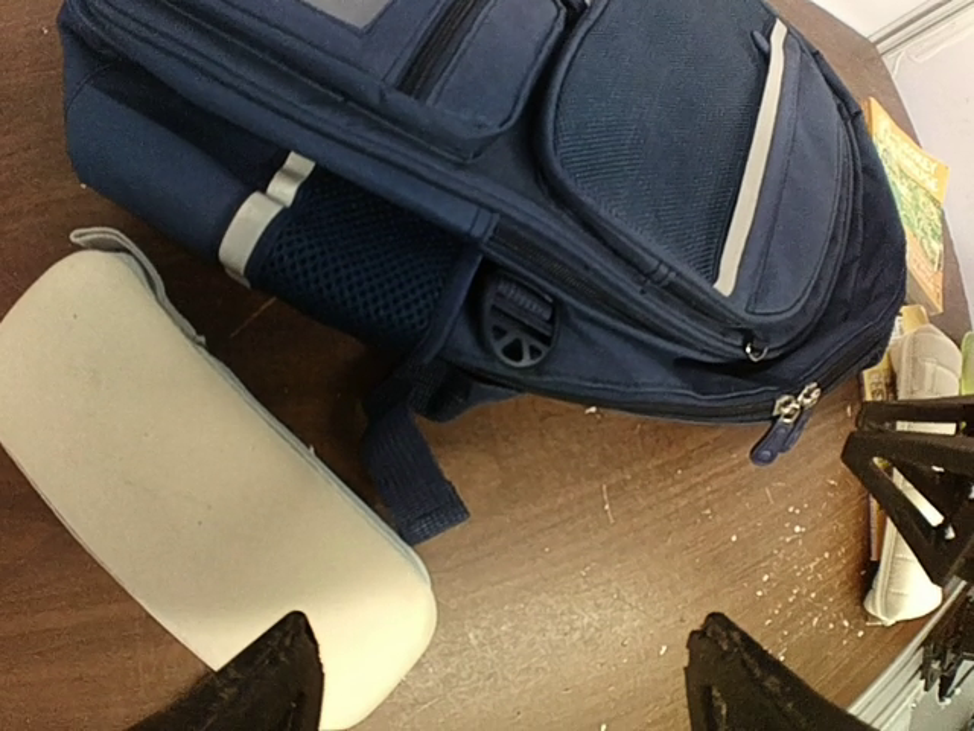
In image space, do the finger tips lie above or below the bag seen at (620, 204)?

below

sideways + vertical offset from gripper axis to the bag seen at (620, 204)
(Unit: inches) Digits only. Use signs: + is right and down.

1.7, -2.8

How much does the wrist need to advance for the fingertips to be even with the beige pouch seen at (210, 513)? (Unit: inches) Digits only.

1.4

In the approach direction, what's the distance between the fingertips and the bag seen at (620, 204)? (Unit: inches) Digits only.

5.1

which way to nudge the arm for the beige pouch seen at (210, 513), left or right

left

